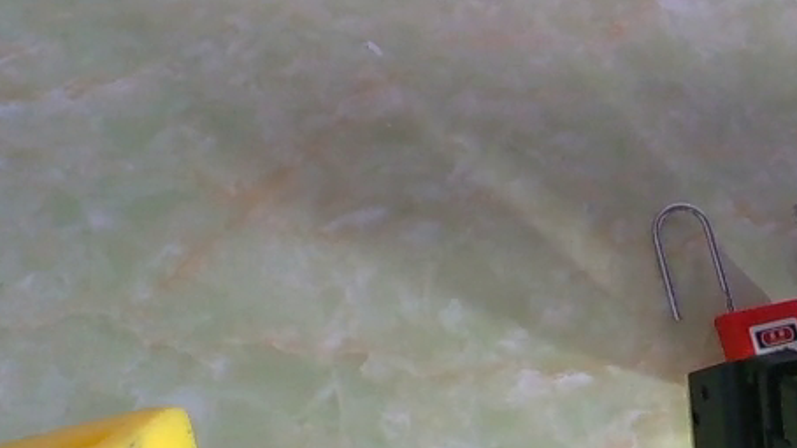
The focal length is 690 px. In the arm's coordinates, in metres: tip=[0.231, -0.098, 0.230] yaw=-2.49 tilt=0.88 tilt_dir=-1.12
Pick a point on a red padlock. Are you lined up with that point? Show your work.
Red padlock: at (771, 327)
Going straight down, the gripper lands at: (390, 423)
Offset right in the image ≈ 0.174 m
Offset up in the image ≈ 0.045 m
Image right, in the arm's axes = (cos(yaw), sin(yaw)) = (cos(-2.49), sin(-2.49)) = (-0.795, -0.606)
Image up, in the arm's axes = (-sin(yaw), cos(yaw)) = (0.606, -0.795)
Move = offset right * image right + offset up * image up = 0.174 * (-0.795, -0.606) + 0.045 * (0.606, -0.795) = (-0.111, -0.141) m
New position = tip + move = (0.231, -0.098) + (-0.111, -0.141) = (0.120, -0.239) m
Distance to move = sqrt((-0.111)^2 + (-0.141)^2) = 0.179 m
Lined up (within 0.02 m)? 0.179 >= 0.02, so no
